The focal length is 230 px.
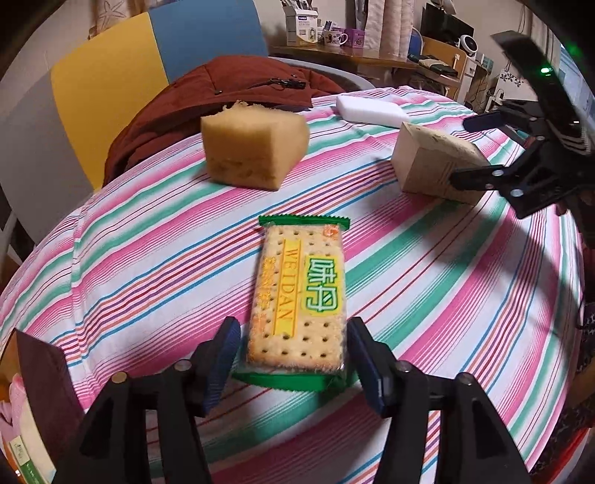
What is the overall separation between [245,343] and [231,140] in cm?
14.1

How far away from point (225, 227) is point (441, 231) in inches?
6.87

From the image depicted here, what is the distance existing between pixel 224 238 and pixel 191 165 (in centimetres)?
11.4

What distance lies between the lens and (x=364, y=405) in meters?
0.099

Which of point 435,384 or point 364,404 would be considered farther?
point 364,404

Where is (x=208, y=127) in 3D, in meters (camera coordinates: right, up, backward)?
(-0.065, 0.102, -0.146)

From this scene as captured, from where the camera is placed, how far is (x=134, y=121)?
28.1cm

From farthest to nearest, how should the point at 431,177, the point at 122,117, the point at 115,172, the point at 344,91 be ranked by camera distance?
the point at 122,117
the point at 344,91
the point at 115,172
the point at 431,177

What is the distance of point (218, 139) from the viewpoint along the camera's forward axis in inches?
5.99

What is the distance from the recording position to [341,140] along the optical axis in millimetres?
231

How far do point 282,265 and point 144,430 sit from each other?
0.107 m

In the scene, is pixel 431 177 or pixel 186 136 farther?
pixel 186 136

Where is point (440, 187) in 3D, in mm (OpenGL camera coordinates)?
(139, 68, -174)

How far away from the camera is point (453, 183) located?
0.483ft

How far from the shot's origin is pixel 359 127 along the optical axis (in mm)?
251

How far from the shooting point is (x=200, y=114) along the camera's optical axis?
0.775ft

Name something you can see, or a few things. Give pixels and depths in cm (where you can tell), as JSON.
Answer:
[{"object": "yellow sponge block", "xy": [253, 149], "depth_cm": 15.5}, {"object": "rust-red jacket", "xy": [231, 89], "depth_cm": 24.0}, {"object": "green-edged cracker packet", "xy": [298, 298], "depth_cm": 11.7}, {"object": "white foam block", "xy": [368, 108], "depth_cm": 24.3}, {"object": "dark container", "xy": [41, 384]}, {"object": "round table", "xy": [465, 298], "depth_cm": 12.8}]

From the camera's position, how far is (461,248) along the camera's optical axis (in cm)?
15.2
